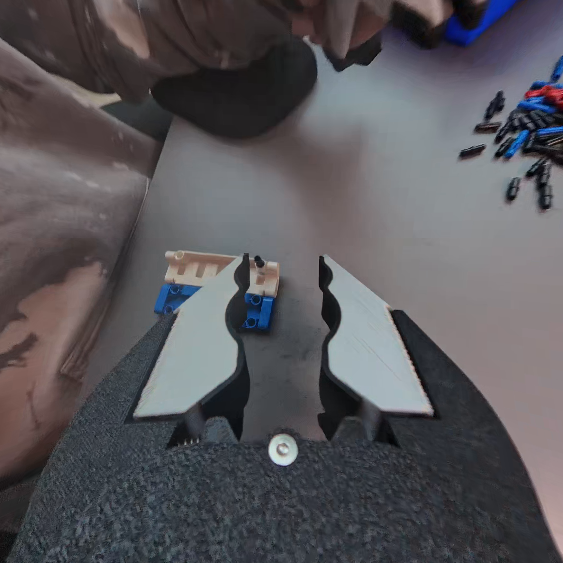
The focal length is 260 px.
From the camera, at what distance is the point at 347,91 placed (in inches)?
9.44

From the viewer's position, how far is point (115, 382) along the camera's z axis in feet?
0.228

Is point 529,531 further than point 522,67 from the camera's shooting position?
No

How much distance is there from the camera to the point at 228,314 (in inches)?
3.70

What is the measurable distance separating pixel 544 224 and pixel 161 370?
0.767 ft

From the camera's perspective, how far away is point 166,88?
271 millimetres

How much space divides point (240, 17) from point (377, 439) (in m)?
0.273

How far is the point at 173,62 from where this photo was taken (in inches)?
9.93

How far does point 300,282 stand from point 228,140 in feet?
0.533

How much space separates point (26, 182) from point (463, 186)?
0.293m

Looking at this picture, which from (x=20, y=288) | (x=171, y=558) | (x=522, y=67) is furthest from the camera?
(x=522, y=67)

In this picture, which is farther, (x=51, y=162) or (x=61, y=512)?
(x=51, y=162)

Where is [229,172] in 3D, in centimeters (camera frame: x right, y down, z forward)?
(-4.7, -9.9, 23.5)

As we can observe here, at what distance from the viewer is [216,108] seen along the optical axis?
24.4cm

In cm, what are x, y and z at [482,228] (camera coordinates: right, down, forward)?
(13.7, -3.7, 17.3)

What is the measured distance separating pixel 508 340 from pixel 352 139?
18.6 cm

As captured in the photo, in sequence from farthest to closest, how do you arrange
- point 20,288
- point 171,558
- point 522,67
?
point 522,67 → point 20,288 → point 171,558

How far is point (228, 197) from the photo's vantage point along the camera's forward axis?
0.226 metres

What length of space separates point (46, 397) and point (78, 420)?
0.188 meters

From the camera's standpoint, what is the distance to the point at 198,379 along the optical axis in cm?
7.0

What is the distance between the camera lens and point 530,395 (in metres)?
0.138

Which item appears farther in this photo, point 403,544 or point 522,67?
point 522,67

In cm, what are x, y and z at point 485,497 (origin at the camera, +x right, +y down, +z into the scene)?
(3.8, 4.0, 4.8)
